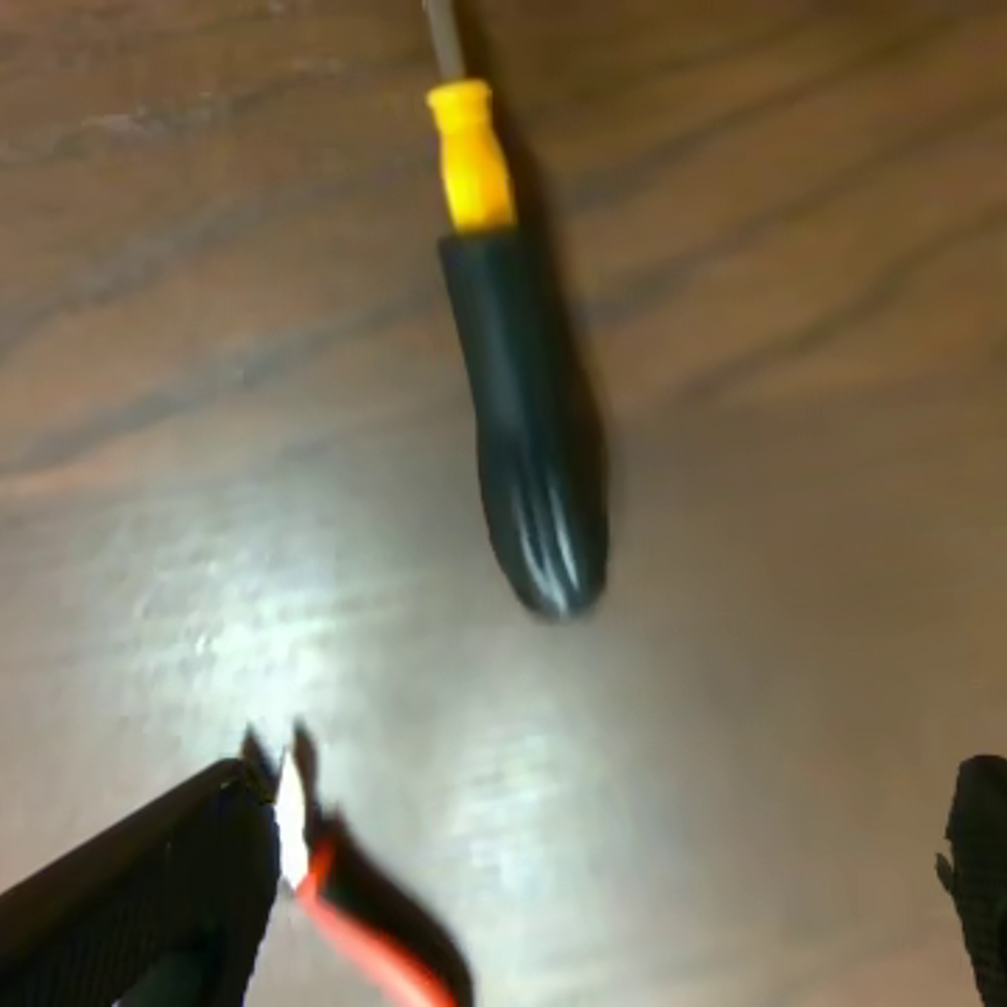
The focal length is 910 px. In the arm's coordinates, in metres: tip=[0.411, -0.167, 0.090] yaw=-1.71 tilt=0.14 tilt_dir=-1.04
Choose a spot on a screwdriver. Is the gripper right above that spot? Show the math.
Screwdriver: at (527, 381)
Where the gripper would land: (550, 546)
Error right in the picture ≈ -0.003 m
Error up in the picture ≈ 0.031 m
Picture right, in the arm's axes = (cos(yaw), sin(yaw)) = (cos(-1.71), sin(-1.71)) = (-0.139, -0.990)
Picture up, in the arm's axes = (-sin(yaw), cos(yaw)) = (0.990, -0.139)
Move = error right × picture right + error up × picture up = -0.003 × (-0.139, -0.990) + 0.031 × (0.990, -0.139) = (0.031, -0.001) m
Goal = tip + move = (0.411, -0.167) + (0.031, -0.001) = (0.442, -0.168) m
Length of the move = √(0.031² + (-0.001)²) = 0.031 m
Lined up (within 0.02 m)? 0.031 ≥ 0.02, so no
